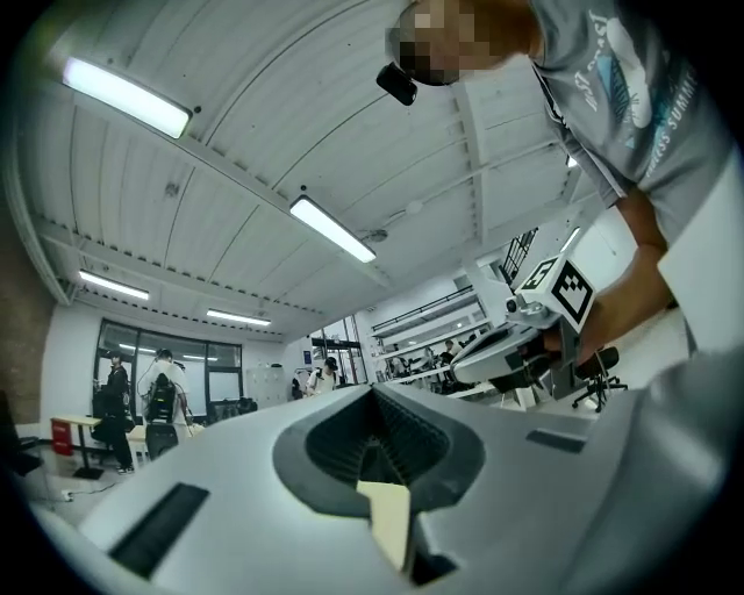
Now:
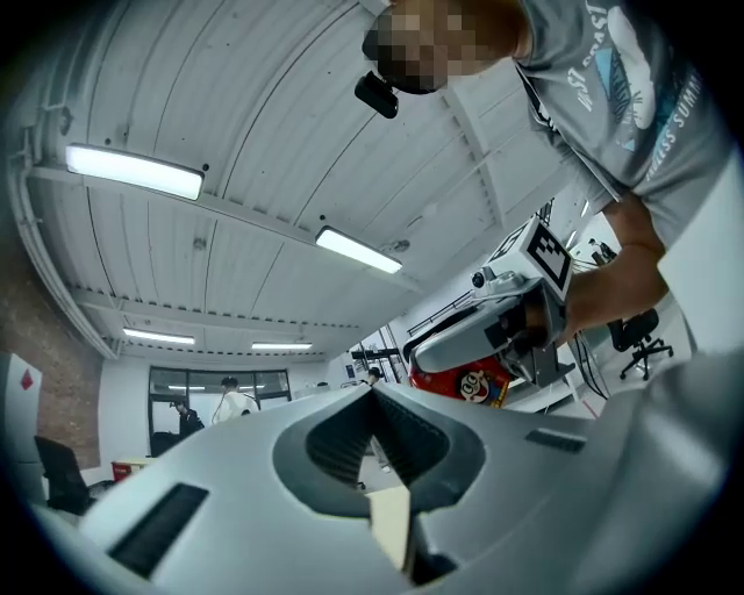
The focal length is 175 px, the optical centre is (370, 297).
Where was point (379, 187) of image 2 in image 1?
[369, 171]
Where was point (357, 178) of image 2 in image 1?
[349, 155]
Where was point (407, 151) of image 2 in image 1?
[406, 141]
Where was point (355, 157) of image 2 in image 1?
[351, 133]
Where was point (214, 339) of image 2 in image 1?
[170, 299]
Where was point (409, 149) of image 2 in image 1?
[409, 140]
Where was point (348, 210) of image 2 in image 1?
[332, 187]
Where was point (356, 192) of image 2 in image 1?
[344, 169]
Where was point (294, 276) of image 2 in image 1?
[263, 244]
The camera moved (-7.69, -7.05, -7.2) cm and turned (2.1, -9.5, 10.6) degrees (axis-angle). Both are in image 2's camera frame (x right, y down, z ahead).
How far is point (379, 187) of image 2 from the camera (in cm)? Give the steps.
In image 1: (369, 171)
Lens distortion: too large to triangulate
Depth ≈ 174.2 cm
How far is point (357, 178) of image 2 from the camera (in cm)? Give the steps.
In image 1: (349, 155)
Lens distortion: too large to triangulate
Depth ≈ 156.4 cm
